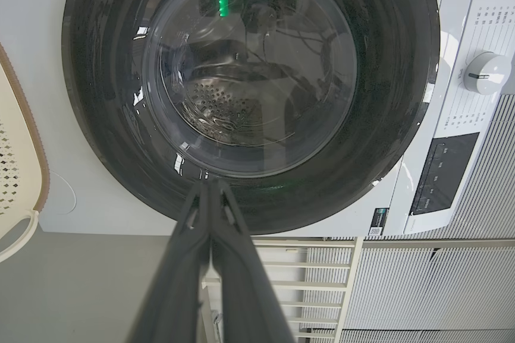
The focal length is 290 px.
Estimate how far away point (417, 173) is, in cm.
41.2
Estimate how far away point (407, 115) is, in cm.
34.1
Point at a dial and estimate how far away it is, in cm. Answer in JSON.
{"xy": [487, 72], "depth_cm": 32.6}
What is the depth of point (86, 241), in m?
0.741
